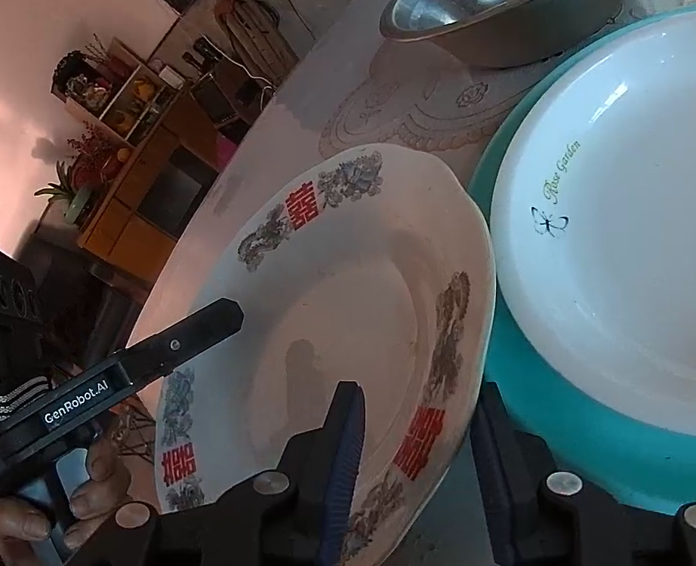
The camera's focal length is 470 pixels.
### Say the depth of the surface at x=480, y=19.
About 173 mm from the camera.

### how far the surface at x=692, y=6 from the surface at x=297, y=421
Straight line: 234 mm.

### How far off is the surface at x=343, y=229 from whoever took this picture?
Its depth is about 217 mm.

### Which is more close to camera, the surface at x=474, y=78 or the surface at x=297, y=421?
The surface at x=297, y=421 is in front.

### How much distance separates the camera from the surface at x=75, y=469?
Roughly 197 mm from the viewpoint.

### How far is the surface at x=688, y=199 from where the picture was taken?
Somewhere near 115 mm.

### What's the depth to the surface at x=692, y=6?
I'd say 111 mm.

